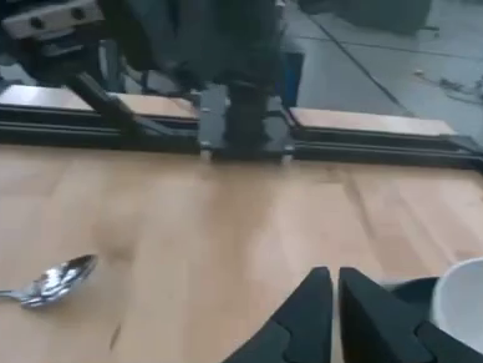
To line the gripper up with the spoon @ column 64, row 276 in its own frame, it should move 19.2 cm to the left and 9.1 cm down.
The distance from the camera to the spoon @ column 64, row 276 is 30.8 cm.
